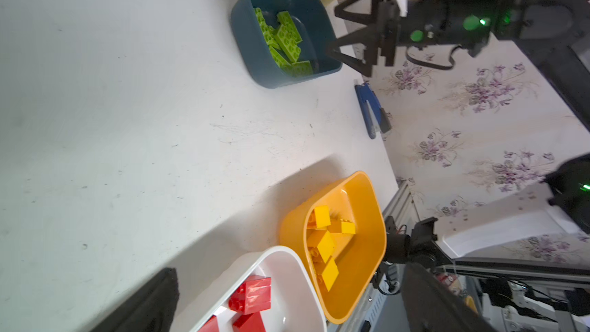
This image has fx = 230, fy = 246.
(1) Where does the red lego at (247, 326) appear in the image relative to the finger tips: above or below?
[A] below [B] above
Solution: A
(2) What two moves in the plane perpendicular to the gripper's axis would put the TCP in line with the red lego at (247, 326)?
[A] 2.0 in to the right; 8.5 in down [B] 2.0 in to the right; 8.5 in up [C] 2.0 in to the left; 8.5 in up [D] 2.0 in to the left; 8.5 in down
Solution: D
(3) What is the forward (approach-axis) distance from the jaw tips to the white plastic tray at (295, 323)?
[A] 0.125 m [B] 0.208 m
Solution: A
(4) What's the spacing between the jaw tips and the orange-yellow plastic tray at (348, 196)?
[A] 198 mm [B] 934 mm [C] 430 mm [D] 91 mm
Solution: C
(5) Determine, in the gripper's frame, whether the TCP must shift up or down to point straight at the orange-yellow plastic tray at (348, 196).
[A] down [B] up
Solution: A
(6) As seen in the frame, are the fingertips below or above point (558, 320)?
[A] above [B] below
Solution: A
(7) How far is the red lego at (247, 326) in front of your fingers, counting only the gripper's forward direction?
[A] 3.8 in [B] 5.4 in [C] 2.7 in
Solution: A
